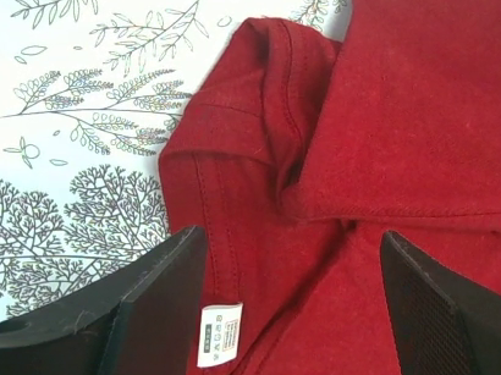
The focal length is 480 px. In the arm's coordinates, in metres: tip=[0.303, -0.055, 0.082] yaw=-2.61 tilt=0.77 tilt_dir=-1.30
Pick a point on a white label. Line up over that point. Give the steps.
White label: pixel (220, 325)
Where the gripper would land: (257, 206)
Gap right in the picture ≈ -0.017 m
Gap up in the picture ≈ -0.050 m
Picture right, in the arm's axes = (cos(yaw), sin(yaw)) = (cos(-2.61), sin(-2.61)) = (-0.862, -0.507)
Picture up, in the arm's axes = (-sin(yaw), cos(yaw)) = (0.507, -0.862)
Move = gap right × picture right + gap up × picture up = -0.017 × (-0.862, -0.507) + (-0.050) × (0.507, -0.862) = (-0.011, 0.052) m
New position = tip + move = (0.303, -0.055) + (-0.011, 0.052) = (0.292, -0.003) m
Distance to move = √((-0.011)² + 0.052²) = 0.053 m
Lined up already (within 0.02 m)? 0.053 ≥ 0.02, so no
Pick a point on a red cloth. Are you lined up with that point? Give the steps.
Red cloth: pixel (462, 128)
Where the gripper would land: (257, 206)
Gap right in the picture ≈ 0.090 m
Gap up in the picture ≈ 0.033 m
Picture right, in the arm's axes = (cos(yaw), sin(yaw)) = (cos(-2.61), sin(-2.61)) = (-0.862, -0.507)
Picture up, in the arm's axes = (-sin(yaw), cos(yaw)) = (0.507, -0.862)
Move = gap right × picture right + gap up × picture up = 0.090 × (-0.862, -0.507) + 0.033 × (0.507, -0.862) = (-0.061, -0.074) m
New position = tip + move = (0.303, -0.055) + (-0.061, -0.074) = (0.242, -0.129) m
Distance to move = √((-0.061)² + (-0.074)²) = 0.096 m
Lined up (within 0.02 m)? 0.096 ≥ 0.02, so no
